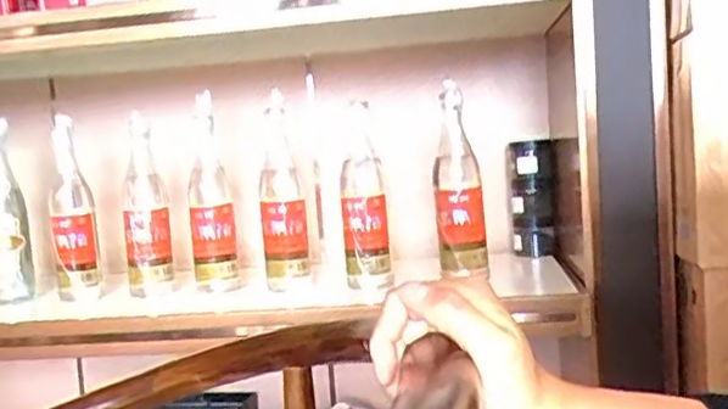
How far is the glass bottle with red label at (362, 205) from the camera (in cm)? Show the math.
Opposite edges: (355, 100), (370, 288)
True size ≈ 27.1 cm
Size in the image = √((370 − 355)² + (288 − 100)²) = 189 px
Focal length ≈ 750 px
Depth = focal length × true size ÷ size in the image = 750 × 27.1 ÷ 189 = 107.5 cm
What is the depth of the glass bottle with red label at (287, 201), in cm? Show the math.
Opposite edges: (272, 88), (290, 289)
True size ≈ 29.9 cm
Size in the image = √((290 − 272)² + (289 − 88)²) = 202 px
Depth = focal length × true size ÷ size in the image = 750 × 29.9 ÷ 202 = 111.0 cm
